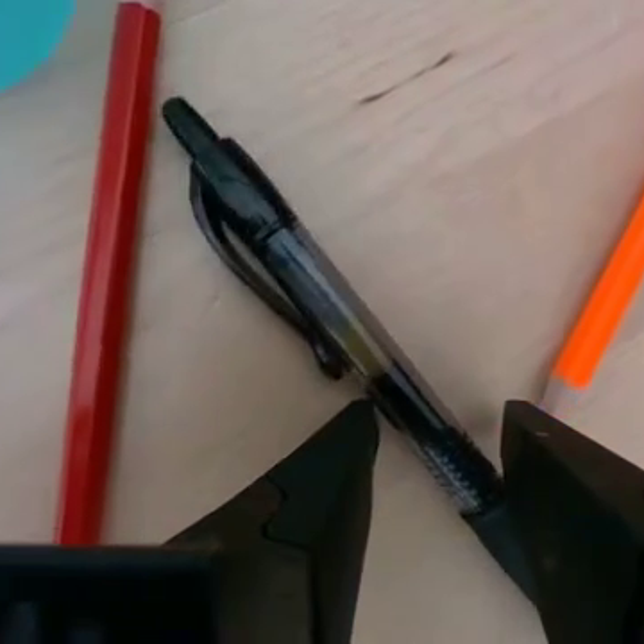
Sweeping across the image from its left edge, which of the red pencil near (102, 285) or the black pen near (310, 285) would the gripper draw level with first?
The red pencil
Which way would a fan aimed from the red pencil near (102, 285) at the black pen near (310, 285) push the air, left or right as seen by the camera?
Right
